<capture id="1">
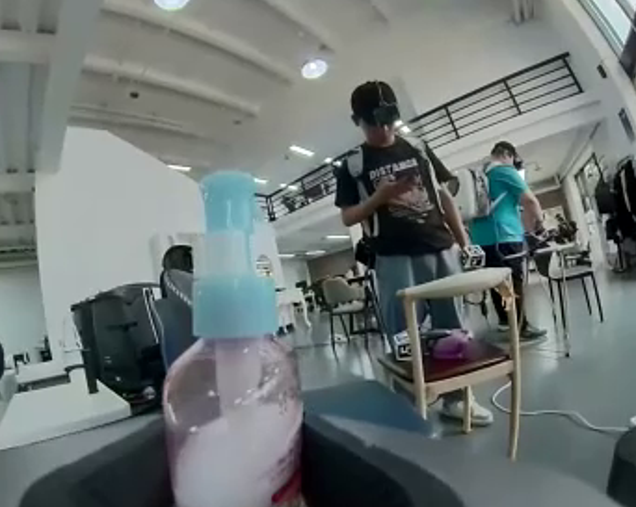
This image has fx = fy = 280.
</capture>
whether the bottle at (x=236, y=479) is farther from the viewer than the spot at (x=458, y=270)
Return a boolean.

false

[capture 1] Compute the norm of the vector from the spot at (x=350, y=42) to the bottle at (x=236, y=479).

7.48 m

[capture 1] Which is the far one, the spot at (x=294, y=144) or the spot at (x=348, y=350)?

the spot at (x=294, y=144)

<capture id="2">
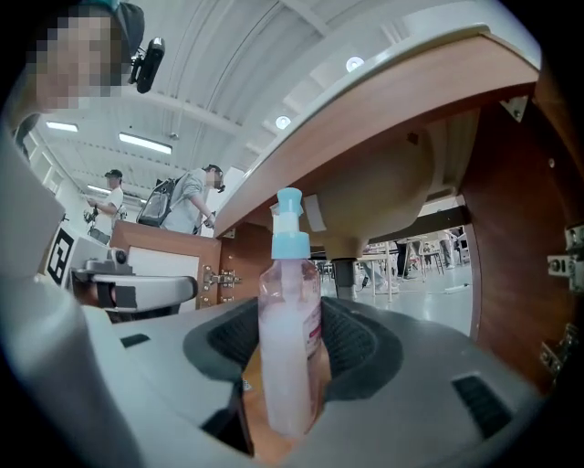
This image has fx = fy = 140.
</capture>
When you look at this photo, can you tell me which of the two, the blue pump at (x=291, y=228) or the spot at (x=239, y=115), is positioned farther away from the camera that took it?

the spot at (x=239, y=115)

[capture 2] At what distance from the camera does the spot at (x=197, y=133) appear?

1.92 m

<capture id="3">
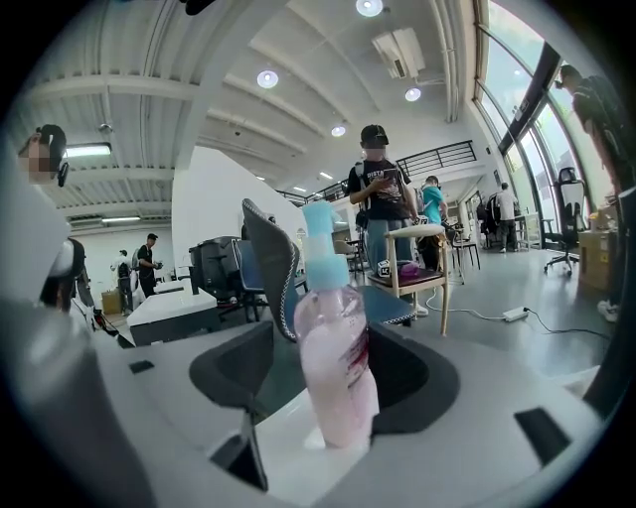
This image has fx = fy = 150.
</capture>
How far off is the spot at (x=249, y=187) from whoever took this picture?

3.53 m

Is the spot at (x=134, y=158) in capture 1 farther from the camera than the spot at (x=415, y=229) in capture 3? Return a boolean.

true

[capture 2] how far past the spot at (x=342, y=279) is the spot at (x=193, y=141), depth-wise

1.82 m

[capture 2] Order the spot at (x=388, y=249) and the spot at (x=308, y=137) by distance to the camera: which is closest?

the spot at (x=308, y=137)

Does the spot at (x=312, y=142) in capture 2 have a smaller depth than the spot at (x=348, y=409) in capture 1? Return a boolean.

true

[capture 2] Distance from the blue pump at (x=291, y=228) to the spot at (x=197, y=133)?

3.08 m

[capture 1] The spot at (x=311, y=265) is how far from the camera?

8.36 m

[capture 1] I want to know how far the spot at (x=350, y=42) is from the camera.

5.73 m

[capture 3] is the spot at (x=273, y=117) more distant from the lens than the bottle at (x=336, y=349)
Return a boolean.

true

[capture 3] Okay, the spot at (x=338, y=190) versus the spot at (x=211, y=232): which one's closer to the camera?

the spot at (x=211, y=232)

